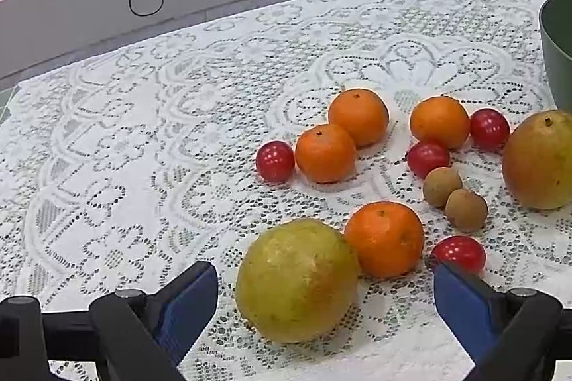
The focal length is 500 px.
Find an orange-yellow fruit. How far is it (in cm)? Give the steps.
Position in the image: (439, 118)
Edges: (412, 112), (469, 129)
Span in the image = √((469 - 412)² + (129 - 112)²) = 59 px
Real span ≈ 4.5 cm
Distance = focal length · real span / span in the image = 500 · 4.5 / 59 = 38.1 cm
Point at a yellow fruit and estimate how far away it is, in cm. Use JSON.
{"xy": [295, 288], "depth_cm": 24.0}
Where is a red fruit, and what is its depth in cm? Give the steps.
Position in the image: (427, 156)
Edges: (409, 166), (446, 147)
Span in the image = √((446 - 409)² + (166 - 147)²) = 42 px
Real span ≈ 3.0 cm
Distance = focal length · real span / span in the image = 500 · 3.0 / 42 = 35.7 cm
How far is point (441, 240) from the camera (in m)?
0.313
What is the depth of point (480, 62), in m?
0.469
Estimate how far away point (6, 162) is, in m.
0.464
